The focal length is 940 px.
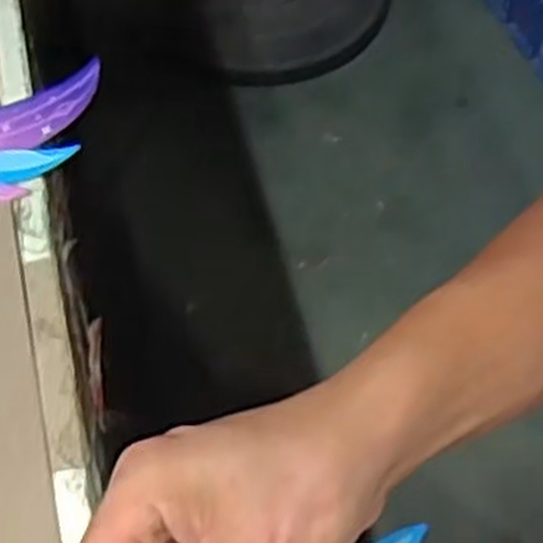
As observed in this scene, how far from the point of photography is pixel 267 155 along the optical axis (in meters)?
1.359

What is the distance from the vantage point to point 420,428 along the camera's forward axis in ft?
1.023

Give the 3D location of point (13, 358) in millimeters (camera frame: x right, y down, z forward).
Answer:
(-113, 38, 414)

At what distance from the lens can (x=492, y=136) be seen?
4.584ft

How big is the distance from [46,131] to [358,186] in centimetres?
89.4

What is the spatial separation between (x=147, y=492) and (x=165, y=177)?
104.7cm

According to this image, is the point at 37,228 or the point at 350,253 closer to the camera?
the point at 37,228

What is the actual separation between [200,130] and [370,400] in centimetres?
108.4

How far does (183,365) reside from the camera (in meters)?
1.156

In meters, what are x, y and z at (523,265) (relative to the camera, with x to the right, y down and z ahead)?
(0.092, -0.002, 0.341)

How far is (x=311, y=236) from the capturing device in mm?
1305

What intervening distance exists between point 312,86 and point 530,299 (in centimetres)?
115.1

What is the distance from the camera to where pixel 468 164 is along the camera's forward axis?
1366 millimetres

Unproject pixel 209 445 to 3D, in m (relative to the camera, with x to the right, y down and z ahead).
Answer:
(-0.019, 0.053, 0.290)

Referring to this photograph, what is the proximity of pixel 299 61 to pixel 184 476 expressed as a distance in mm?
1235

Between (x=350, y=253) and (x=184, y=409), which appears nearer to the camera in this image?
(x=184, y=409)

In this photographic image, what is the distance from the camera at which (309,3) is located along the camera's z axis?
1.492 metres

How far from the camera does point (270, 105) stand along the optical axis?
141.5 centimetres

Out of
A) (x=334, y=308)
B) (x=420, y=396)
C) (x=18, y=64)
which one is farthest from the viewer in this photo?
(x=334, y=308)

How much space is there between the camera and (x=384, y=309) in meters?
1.253

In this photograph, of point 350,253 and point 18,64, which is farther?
point 350,253

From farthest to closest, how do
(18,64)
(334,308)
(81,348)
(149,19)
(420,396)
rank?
1. (149,19)
2. (334,308)
3. (18,64)
4. (81,348)
5. (420,396)

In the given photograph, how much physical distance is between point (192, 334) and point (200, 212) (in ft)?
0.634
